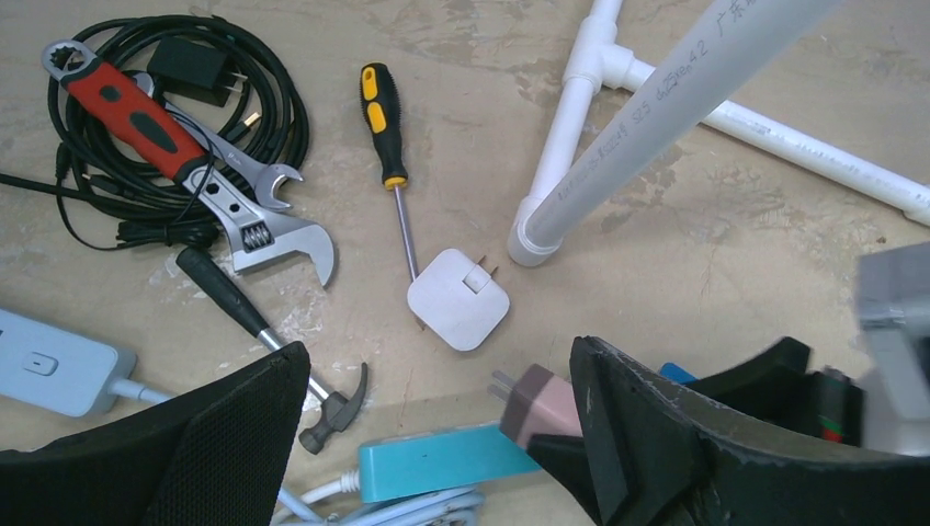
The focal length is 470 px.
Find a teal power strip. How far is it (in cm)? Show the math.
Position in the image: (456, 457)
Edges: (441, 430), (451, 487)
Span in pixels = √((451 - 441)² + (487 - 430)²) = 58 px
Actual span ≈ 3.3 cm
Depth = focal length · actual span / span in pixels = 470 · 3.3 / 58 = 26.7 cm
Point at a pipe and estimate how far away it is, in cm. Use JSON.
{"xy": [744, 32], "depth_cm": 13.1}
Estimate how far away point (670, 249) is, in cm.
39.4
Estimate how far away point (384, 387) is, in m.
0.332
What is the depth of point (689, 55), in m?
0.148
